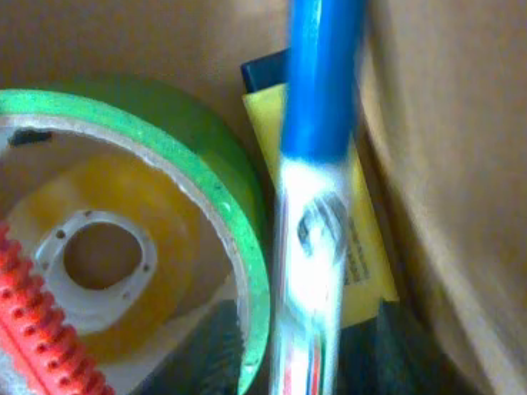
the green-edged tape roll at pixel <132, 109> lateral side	left
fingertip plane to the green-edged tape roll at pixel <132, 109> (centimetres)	1.5
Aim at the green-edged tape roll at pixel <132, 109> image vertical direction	up
